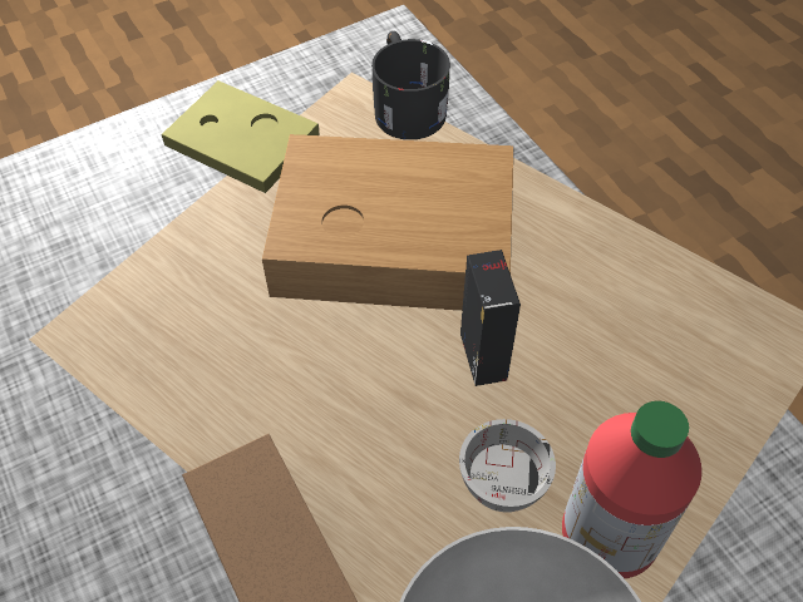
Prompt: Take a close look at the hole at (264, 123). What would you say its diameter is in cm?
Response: 2.6 cm

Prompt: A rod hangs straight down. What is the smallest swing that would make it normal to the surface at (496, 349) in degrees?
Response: 90°

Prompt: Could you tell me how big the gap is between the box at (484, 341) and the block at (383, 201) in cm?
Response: 1.7 cm

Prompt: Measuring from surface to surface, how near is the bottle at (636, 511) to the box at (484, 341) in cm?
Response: 10.6 cm

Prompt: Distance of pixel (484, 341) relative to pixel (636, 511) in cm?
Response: 17.8 cm

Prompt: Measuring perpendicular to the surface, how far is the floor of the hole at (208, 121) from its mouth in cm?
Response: 0.9 cm

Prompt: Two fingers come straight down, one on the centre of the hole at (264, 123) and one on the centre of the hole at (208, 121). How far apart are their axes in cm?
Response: 5.5 cm

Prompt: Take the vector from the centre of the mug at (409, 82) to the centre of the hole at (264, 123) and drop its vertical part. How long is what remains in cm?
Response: 14.4 cm

